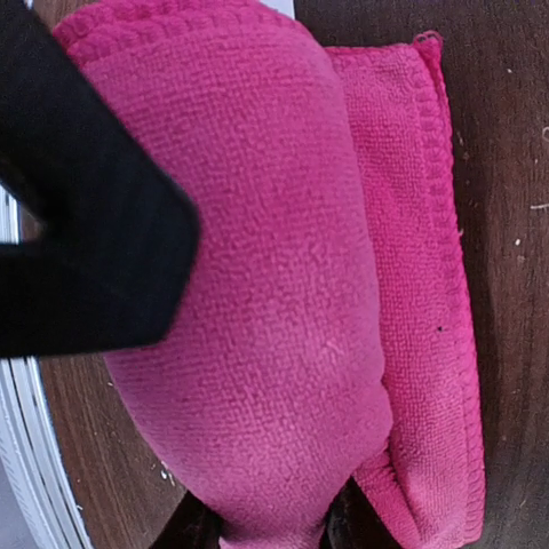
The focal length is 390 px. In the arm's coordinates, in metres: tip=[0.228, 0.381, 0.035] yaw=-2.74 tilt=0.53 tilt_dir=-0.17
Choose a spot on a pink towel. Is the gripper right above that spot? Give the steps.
Pink towel: pixel (310, 153)
Spot straight below the gripper: (275, 479)
Gap right in the picture ≈ 0.017 m
Gap up in the picture ≈ 0.076 m
Picture right, in the arm's axes = (cos(yaw), sin(yaw)) = (cos(-2.74), sin(-2.74)) = (-0.920, -0.391)
Picture up, in the arm's axes = (-sin(yaw), cos(yaw)) = (0.391, -0.920)
Move = gap right × picture right + gap up × picture up = 0.017 × (-0.920, -0.391) + 0.076 × (0.391, -0.920) = (0.014, -0.077) m
Goal = tip + move = (0.228, 0.381) + (0.014, -0.077) = (0.242, 0.304) m
Distance to move = √(0.014² + (-0.077)²) = 0.078 m
Lined up (within 0.02 m)? 0.078 ≥ 0.02, so no
